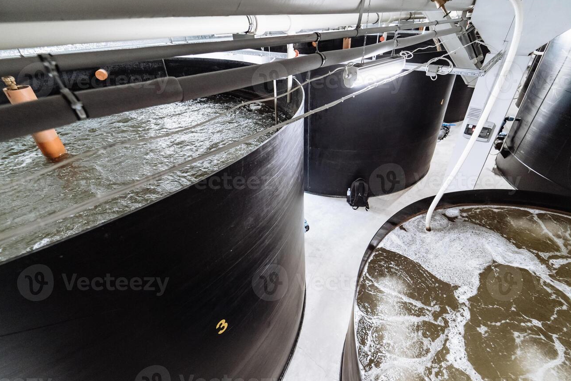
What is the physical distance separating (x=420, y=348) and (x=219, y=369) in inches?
48.8

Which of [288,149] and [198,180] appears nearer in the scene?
[198,180]

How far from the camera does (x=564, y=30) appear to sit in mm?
2330

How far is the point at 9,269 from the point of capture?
845mm

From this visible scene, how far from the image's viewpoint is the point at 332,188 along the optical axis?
5.31 meters

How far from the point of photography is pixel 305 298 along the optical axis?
11.4ft

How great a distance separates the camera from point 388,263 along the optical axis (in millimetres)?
1955

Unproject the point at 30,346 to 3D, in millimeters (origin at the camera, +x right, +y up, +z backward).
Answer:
(-868, -535, -996)

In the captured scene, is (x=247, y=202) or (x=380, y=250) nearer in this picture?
(x=247, y=202)

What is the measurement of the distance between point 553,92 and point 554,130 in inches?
23.7

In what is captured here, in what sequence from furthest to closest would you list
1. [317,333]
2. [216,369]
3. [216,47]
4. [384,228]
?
[317,333] > [384,228] > [216,369] > [216,47]

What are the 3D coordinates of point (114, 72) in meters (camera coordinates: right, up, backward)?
(-1.91, 1.33, -3.29)

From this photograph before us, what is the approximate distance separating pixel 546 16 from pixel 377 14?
1.70 metres

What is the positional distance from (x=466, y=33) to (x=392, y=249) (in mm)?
2619

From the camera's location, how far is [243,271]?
1686mm

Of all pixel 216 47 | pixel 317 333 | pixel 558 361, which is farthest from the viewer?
pixel 317 333

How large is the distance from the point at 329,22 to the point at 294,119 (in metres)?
2.39

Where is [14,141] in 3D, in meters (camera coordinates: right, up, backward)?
(-2.05, 0.37, -2.25)

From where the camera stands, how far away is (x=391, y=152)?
4.95 metres

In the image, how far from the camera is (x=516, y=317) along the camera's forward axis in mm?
1556

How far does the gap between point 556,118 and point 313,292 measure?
15.3ft

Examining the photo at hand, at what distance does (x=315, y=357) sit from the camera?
295 cm

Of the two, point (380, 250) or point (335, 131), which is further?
point (335, 131)
